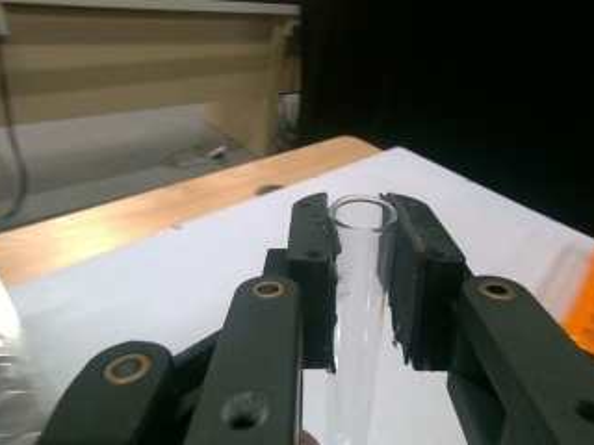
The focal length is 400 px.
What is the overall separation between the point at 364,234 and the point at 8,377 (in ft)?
0.587

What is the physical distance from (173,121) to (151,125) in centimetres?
12.7

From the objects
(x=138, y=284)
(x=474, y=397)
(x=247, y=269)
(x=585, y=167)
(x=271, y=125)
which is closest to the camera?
(x=474, y=397)

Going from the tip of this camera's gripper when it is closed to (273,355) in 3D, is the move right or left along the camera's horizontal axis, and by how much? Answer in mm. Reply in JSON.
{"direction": "left", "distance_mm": 19}

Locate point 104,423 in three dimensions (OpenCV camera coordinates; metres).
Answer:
(-0.023, 0.024, 0.048)

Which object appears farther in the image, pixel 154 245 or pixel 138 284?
pixel 154 245

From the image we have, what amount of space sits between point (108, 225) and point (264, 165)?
23.1 centimetres

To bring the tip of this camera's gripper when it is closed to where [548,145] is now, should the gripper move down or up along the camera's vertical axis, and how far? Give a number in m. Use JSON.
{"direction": "up", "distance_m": 0.210}

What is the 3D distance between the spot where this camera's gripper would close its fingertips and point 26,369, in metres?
0.164

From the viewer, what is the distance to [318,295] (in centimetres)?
7.9

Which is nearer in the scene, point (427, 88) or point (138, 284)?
point (138, 284)

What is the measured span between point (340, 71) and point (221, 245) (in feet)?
4.000

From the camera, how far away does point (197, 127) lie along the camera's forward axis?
227.2 centimetres

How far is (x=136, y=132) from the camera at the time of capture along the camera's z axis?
6.935ft

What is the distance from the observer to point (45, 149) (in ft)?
6.101

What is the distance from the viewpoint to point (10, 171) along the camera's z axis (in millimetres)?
1355

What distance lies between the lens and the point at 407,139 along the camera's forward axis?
1378 millimetres

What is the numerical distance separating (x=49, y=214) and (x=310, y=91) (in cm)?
104.5

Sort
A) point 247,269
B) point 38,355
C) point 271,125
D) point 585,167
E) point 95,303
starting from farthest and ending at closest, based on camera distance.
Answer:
1. point 271,125
2. point 585,167
3. point 247,269
4. point 95,303
5. point 38,355

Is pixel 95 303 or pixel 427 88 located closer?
pixel 95 303

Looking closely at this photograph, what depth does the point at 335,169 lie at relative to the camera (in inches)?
21.78

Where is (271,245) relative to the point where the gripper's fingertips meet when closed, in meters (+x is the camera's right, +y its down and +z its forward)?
(-0.039, 0.016, 0.283)

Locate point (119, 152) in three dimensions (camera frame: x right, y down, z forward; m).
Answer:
(-0.828, -0.327, 1.913)

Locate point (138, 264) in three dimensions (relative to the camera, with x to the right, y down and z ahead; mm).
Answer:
(-136, 36, 351)

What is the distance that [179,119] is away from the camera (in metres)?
2.317

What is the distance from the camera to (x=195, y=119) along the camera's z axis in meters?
2.353

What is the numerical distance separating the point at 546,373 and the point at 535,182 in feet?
3.976
